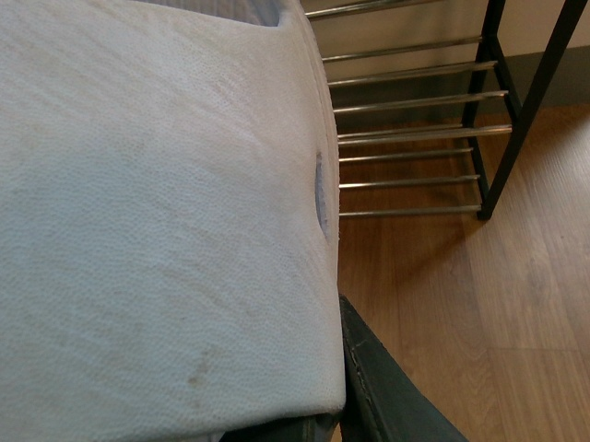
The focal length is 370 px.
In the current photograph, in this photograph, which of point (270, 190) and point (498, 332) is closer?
point (270, 190)

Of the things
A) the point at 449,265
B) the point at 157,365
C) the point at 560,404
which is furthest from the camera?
the point at 449,265

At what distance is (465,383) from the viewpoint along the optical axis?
0.462 m

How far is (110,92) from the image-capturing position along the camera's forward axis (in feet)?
0.202

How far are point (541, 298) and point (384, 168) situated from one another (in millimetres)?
314

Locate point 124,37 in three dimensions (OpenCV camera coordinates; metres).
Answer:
(-0.030, -0.033, 0.064)

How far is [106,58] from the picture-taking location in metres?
0.063

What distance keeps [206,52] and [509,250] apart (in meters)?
0.576

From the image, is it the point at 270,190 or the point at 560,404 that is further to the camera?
the point at 560,404

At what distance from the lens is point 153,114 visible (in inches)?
2.42

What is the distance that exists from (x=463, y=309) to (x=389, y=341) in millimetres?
112

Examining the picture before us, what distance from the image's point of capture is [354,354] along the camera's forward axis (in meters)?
0.070

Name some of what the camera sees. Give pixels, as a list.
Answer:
- shoe rack (406,133)

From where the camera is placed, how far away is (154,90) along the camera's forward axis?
6.3cm

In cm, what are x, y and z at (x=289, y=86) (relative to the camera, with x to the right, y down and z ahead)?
(-0.1, -3.0, 7.8)

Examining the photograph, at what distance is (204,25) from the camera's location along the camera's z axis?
0.069m

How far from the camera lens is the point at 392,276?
55.4 cm
